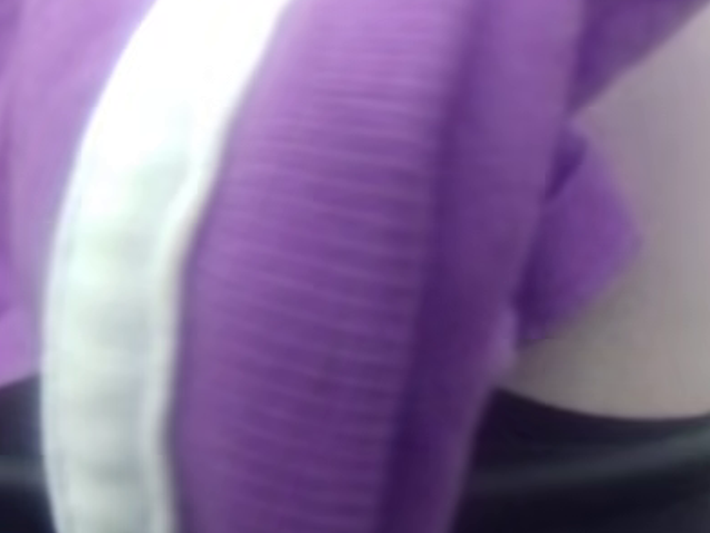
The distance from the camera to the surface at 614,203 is 9.3 centimetres.
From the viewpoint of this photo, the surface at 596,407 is 10.3 centimetres away.
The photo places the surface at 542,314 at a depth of 9.2 centimetres.
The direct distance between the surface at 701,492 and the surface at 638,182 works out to 5.5 centimetres.
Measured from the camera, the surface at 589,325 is 9.7 centimetres away.
